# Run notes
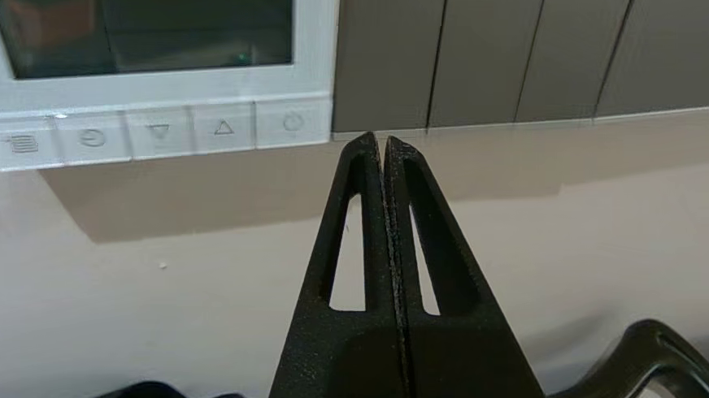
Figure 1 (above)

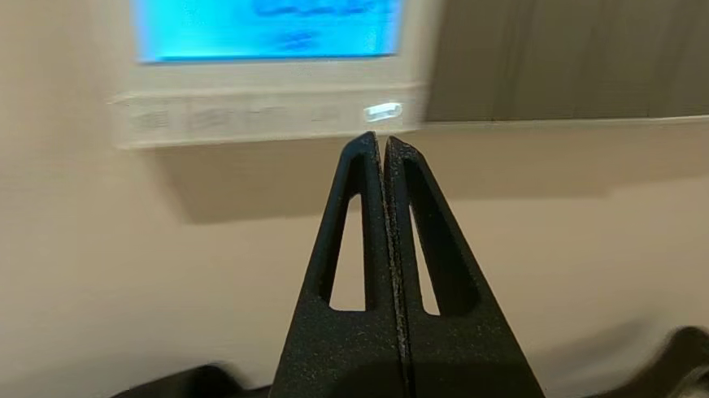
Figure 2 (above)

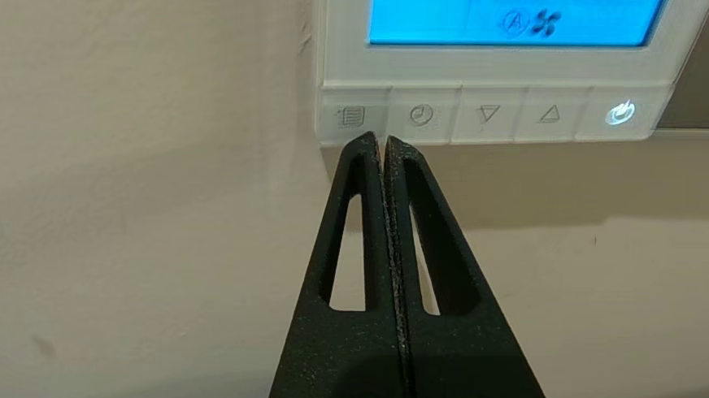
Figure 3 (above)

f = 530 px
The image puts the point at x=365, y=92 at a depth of 12 cm.
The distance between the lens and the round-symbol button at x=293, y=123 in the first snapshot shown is 14 cm.
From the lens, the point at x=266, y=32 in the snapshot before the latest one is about 14 cm away.
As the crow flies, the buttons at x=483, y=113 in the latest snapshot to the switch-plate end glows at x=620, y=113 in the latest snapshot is 4 cm.
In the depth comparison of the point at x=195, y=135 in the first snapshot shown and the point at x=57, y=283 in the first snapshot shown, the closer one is the point at x=195, y=135 in the first snapshot shown.
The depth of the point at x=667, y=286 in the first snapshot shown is 29 cm.
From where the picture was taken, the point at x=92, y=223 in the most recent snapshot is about 15 cm away.
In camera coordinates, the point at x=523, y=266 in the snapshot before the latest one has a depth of 25 cm.
